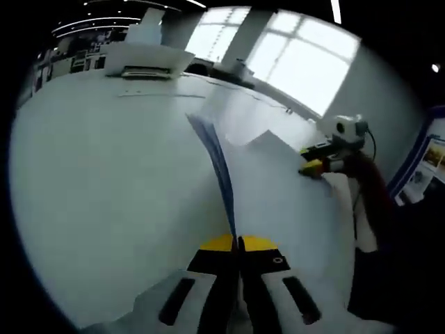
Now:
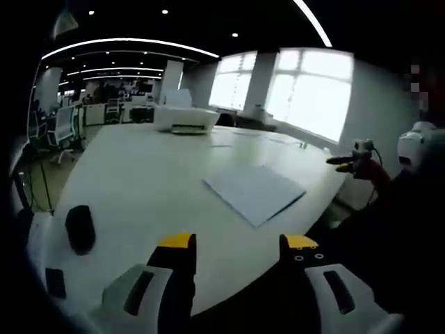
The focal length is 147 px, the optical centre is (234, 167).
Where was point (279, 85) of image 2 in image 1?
[268, 44]
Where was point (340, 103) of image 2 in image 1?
[333, 78]
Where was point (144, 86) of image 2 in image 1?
[118, 36]
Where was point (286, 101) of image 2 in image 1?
[273, 61]
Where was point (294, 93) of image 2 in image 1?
[283, 55]
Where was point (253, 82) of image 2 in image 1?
[238, 36]
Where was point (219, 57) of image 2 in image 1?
[206, 7]
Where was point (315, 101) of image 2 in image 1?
[305, 68]
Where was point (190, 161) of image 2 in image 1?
[124, 123]
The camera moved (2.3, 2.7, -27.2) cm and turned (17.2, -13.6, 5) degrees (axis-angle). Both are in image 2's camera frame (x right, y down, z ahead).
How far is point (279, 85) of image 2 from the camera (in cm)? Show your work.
In image 1: (268, 44)
Lens distortion: too large to triangulate
Depth by eye ≈ 264.6 cm
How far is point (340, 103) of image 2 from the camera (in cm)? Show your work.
In image 1: (333, 78)
Lens distortion: too large to triangulate
Depth by eye ≈ 181.1 cm
